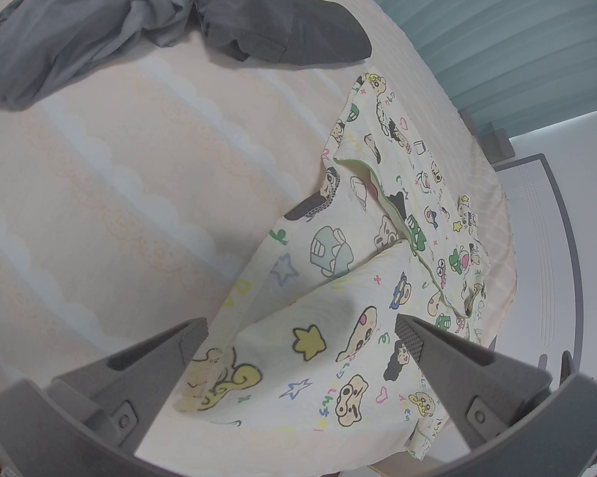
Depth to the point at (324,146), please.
180 millimeters

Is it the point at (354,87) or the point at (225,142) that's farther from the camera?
the point at (354,87)

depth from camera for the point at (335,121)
194 millimeters

